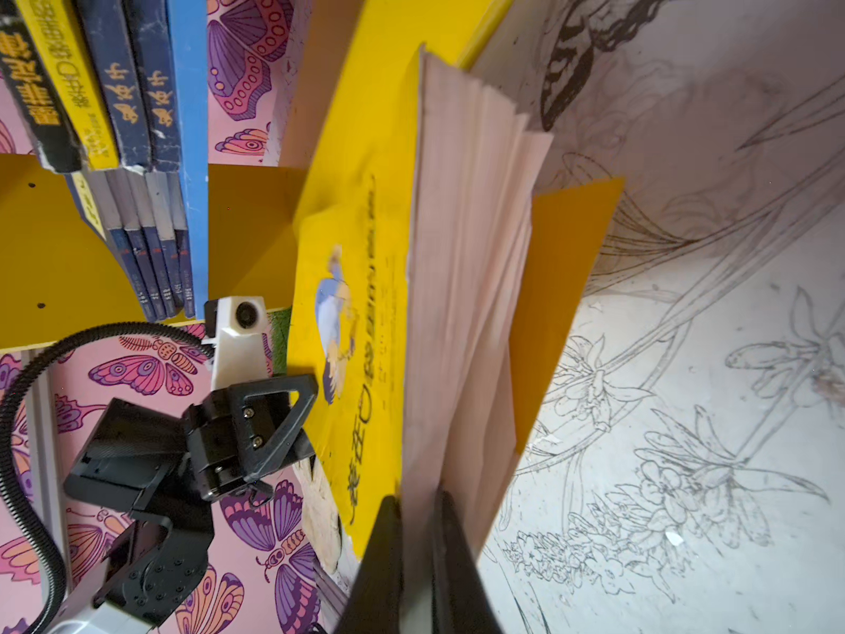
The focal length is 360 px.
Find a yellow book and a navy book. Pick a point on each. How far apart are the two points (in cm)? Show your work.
Yellow book: at (67, 45), depth ≈ 12.8 cm
Navy book: at (152, 78), depth ≈ 15.5 cm
Difference in the image plane ≈ 1.2 cm
Depth difference = 15.5 - 12.8 = 2.7 cm
Total distance = √(difference in the image plane² + depth difference²) = √(1.2² + 2.7²) = 3.0 cm
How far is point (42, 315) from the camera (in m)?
0.349
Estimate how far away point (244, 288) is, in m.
0.443
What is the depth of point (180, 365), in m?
0.734
